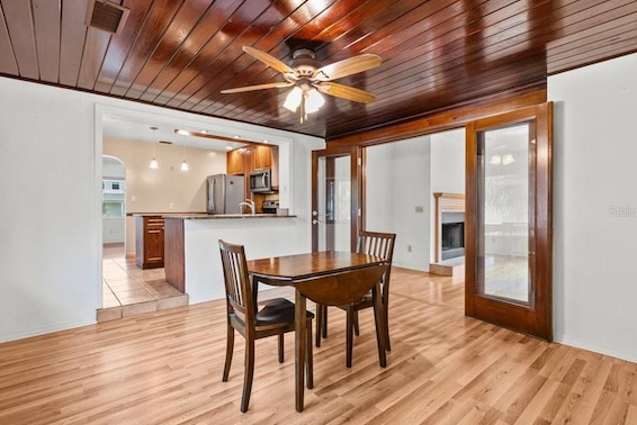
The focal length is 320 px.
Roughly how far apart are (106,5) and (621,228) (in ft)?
12.3

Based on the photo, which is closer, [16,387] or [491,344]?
[16,387]

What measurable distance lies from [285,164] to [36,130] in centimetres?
286

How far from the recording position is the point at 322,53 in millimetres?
2315

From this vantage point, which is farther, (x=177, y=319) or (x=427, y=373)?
(x=177, y=319)

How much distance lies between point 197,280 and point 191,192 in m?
3.72

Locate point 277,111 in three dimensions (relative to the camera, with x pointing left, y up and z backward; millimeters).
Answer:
(486, 1181, -3764)

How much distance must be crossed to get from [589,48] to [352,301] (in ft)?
8.03

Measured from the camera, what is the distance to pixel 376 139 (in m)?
4.29

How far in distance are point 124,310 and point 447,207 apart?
5.05 meters

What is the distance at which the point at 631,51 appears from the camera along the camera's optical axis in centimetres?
241

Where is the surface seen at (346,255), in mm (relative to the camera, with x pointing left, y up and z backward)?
(-222, -354, -2663)

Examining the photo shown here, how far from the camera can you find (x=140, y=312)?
10.9ft

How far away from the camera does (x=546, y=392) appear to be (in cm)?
204

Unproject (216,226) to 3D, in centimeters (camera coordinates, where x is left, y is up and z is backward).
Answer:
(124, -17, -389)

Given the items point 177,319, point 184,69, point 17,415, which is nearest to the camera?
point 17,415

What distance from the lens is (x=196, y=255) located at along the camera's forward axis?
374cm

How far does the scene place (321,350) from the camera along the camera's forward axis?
259 centimetres

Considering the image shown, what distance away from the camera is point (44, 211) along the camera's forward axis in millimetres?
2802

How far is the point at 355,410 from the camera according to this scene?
182cm

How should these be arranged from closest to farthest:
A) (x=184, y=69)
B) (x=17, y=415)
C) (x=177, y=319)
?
(x=17, y=415)
(x=184, y=69)
(x=177, y=319)

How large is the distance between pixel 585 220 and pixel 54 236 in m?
4.53
